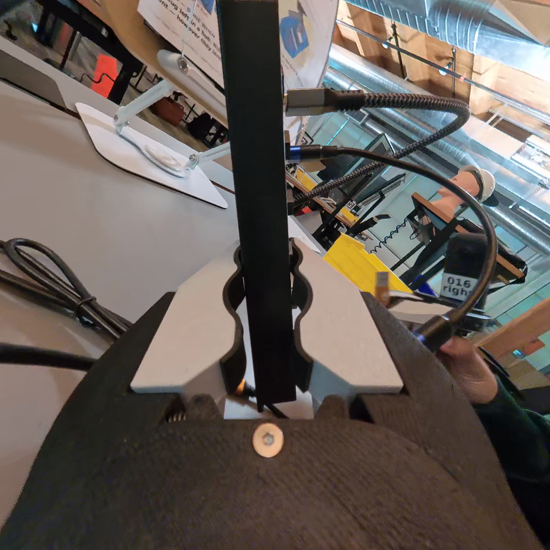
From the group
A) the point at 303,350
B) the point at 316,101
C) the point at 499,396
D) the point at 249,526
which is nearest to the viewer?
the point at 249,526

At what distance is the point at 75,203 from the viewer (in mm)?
218

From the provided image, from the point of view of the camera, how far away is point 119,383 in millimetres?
65

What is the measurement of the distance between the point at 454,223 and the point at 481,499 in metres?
1.838

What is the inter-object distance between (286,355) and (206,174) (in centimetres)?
52.2

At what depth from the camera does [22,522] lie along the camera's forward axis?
44 mm

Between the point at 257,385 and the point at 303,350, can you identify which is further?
the point at 257,385

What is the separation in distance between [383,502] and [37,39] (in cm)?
442.6

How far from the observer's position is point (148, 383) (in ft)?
0.213

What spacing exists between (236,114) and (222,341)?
0.076m

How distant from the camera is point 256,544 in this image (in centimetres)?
4.0

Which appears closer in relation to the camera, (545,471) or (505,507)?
(505,507)

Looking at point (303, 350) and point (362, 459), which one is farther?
point (303, 350)

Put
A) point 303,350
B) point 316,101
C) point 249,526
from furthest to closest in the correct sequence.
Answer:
point 316,101, point 303,350, point 249,526

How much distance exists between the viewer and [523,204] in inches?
171.71

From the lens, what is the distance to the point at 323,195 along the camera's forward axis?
3.687m

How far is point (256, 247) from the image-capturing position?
0.104 metres

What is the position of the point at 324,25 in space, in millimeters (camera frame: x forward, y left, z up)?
(398, -78, 403)

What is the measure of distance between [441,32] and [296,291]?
365.8 centimetres

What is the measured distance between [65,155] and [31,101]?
0.102m

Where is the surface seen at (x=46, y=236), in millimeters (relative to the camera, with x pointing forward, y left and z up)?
(176, 160, 27)

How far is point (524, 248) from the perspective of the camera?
4898mm

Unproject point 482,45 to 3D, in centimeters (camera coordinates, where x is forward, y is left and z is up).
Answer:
(221.6, -183.6, 204.0)
